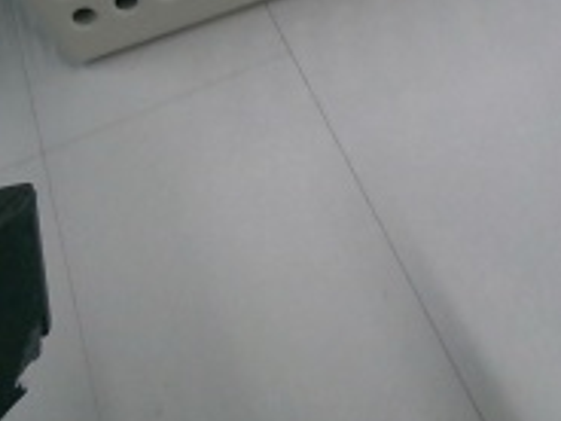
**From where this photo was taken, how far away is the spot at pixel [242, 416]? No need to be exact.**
about 17cm

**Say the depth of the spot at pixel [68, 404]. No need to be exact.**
about 18cm

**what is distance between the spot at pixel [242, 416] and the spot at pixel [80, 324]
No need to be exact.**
about 6cm

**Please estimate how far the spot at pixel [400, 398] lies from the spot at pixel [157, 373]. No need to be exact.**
about 7cm

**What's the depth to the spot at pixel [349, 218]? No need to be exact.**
about 19cm

